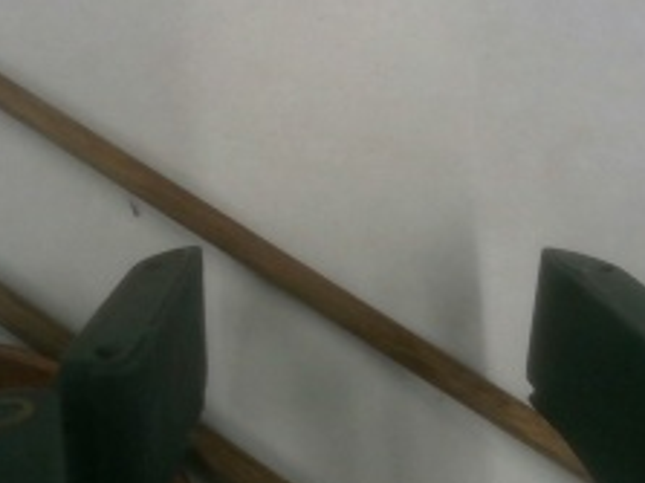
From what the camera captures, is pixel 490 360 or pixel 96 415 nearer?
pixel 96 415

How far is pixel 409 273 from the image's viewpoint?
0.122 m

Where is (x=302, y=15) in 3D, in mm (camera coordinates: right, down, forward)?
(-4, -43, 119)

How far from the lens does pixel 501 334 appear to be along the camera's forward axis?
125 millimetres

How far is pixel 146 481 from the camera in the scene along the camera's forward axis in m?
0.063

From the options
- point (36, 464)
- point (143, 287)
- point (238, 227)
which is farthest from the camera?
point (238, 227)

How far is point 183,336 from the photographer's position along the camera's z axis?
79 millimetres

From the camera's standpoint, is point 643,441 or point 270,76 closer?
point 643,441

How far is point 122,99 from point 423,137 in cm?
5.7

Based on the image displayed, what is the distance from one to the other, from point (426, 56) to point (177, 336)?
0.247 feet

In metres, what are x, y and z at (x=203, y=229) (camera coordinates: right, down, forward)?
(-0.022, -0.002, 0.114)

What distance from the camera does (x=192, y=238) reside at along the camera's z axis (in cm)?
11.8

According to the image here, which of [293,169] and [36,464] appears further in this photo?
[293,169]

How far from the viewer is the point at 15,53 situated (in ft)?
0.372

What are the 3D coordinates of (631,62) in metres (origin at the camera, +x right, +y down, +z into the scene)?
(0.061, -0.036, 0.126)

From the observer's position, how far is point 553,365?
0.281 feet

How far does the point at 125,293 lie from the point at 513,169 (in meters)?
0.081

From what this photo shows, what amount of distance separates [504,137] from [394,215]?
2.7 cm

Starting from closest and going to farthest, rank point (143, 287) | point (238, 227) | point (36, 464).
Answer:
point (36, 464) < point (143, 287) < point (238, 227)

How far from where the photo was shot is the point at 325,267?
0.395ft

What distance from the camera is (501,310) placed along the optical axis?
125mm

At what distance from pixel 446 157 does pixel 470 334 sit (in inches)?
1.37
